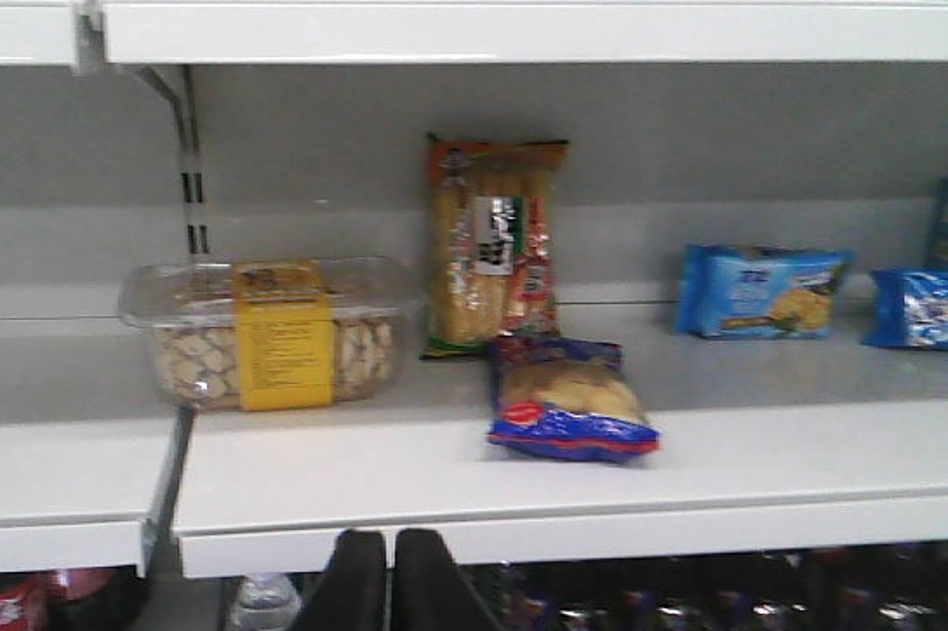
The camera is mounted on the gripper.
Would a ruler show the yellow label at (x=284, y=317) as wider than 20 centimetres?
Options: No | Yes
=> No
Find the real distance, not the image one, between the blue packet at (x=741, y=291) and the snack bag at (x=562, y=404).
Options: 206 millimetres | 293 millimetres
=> 293 millimetres
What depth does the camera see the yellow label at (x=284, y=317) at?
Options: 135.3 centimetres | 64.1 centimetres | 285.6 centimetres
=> 64.1 centimetres
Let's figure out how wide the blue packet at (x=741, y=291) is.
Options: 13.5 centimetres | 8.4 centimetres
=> 8.4 centimetres
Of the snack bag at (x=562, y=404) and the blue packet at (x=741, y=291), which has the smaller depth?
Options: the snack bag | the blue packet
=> the snack bag
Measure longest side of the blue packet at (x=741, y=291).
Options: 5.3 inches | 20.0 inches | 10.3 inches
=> 5.3 inches
